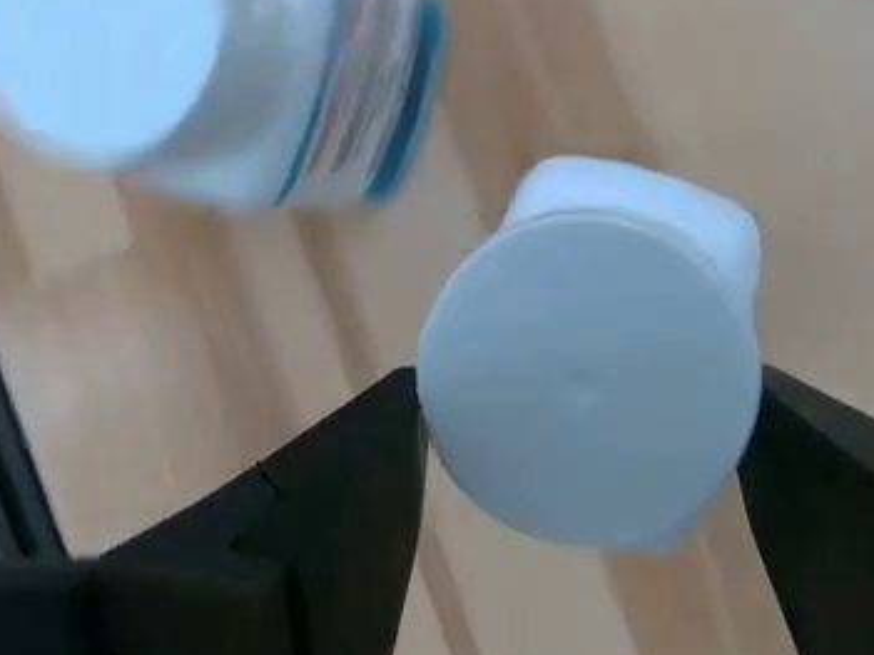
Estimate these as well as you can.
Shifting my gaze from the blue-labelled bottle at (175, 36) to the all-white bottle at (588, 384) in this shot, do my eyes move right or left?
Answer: right
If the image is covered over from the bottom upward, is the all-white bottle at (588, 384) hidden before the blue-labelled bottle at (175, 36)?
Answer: yes
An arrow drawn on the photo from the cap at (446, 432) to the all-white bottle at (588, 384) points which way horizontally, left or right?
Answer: right
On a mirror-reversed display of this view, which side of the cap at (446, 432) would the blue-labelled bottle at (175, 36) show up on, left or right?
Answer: right
